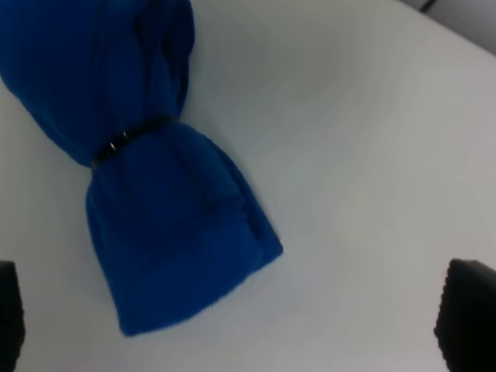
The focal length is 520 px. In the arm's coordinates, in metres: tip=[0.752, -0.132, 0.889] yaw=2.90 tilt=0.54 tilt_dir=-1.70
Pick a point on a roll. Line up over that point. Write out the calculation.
Roll: pixel (129, 175)
Spot straight below the gripper: (238, 273)
Offset right in the image: about -0.042 m
Offset up in the image: about 0.038 m
Image right, in the arm's axes = (cos(yaw), sin(yaw)) = (cos(2.90), sin(2.90)) = (-0.971, 0.239)
Image up, in the arm's axes = (-sin(yaw), cos(yaw)) = (-0.239, -0.971)
Move = offset right * image right + offset up * image up = -0.042 * (-0.971, 0.239) + 0.038 * (-0.239, -0.971) = (0.032, -0.047) m
Goal = tip + move = (0.752, -0.132) + (0.032, -0.047) = (0.784, -0.179) m
Distance to move = sqrt(0.032^2 + (-0.047)^2) = 0.057 m
Lined up already (within 0.02 m)? 0.057 >= 0.02, so no
